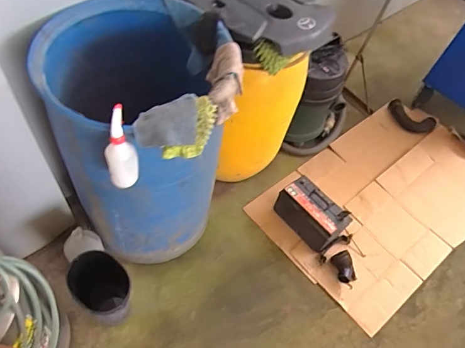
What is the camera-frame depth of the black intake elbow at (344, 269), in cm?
164.9
